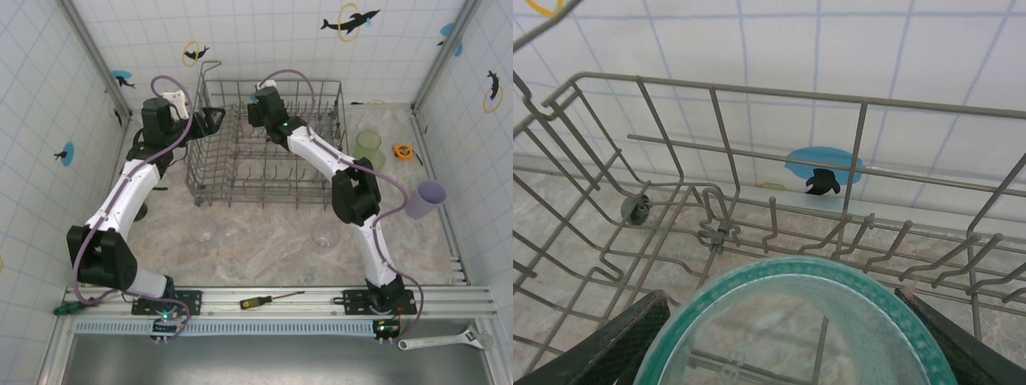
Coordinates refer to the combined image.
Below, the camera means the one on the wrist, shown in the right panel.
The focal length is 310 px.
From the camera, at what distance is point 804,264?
0.077 meters

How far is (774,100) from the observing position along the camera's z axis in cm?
30.1

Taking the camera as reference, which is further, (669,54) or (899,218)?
(899,218)

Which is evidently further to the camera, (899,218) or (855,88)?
(899,218)

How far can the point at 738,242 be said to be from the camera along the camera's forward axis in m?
0.281

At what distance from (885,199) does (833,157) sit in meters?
0.085

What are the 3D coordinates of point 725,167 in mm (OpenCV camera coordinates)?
(-59, -32, 395)

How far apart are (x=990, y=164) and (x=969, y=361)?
0.968 feet

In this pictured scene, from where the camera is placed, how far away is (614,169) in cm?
43.2

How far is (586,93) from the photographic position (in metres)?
0.351

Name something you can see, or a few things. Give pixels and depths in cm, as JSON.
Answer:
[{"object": "tilted translucent teal cup", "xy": [793, 321], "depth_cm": 27.9}]

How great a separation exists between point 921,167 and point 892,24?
15.2 centimetres

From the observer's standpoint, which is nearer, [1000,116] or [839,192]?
[1000,116]

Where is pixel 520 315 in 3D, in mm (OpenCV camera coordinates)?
(-247, 120, 303)

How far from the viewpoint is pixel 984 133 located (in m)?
0.277

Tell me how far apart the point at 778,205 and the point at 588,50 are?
24.7 centimetres

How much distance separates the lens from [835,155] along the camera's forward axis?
339mm

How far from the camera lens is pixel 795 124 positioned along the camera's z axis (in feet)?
1.045
